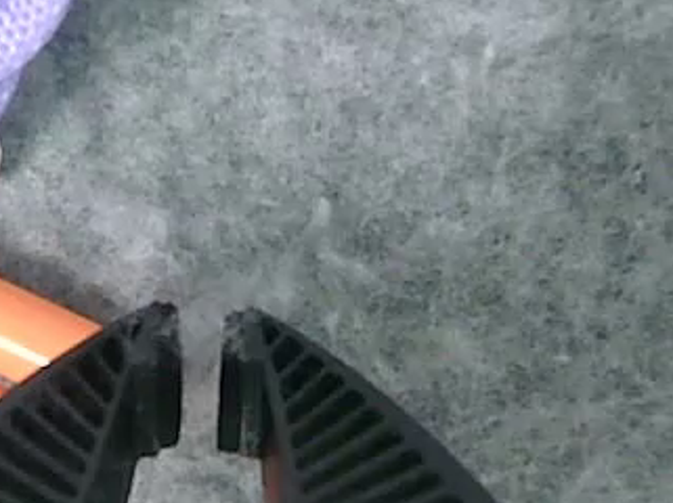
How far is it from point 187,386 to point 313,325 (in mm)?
20

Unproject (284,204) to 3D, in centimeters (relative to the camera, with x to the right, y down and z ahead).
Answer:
(-0.8, -0.7, 13.9)

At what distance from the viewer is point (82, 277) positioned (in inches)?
5.43

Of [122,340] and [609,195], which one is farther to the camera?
[609,195]

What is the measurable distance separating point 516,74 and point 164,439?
7.3 centimetres

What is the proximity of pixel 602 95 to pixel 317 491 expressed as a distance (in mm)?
76

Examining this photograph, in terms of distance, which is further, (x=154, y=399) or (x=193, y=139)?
(x=193, y=139)

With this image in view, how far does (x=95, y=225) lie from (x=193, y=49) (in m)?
0.031

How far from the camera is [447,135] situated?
5.53 inches

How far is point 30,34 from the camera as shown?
0.107 meters

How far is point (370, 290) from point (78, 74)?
0.055m

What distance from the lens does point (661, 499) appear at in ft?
0.450

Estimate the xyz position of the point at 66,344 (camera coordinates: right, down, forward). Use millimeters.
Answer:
(-37, 13, 129)

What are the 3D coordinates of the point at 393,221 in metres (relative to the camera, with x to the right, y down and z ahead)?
(0.008, -0.004, 0.139)

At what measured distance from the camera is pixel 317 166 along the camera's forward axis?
140 mm

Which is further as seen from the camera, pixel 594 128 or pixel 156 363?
pixel 594 128

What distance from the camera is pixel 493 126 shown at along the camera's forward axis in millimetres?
141

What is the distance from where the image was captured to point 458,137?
0.140 m

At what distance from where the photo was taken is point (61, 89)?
140mm

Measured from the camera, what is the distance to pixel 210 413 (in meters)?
0.137

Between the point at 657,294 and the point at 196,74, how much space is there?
0.074 meters
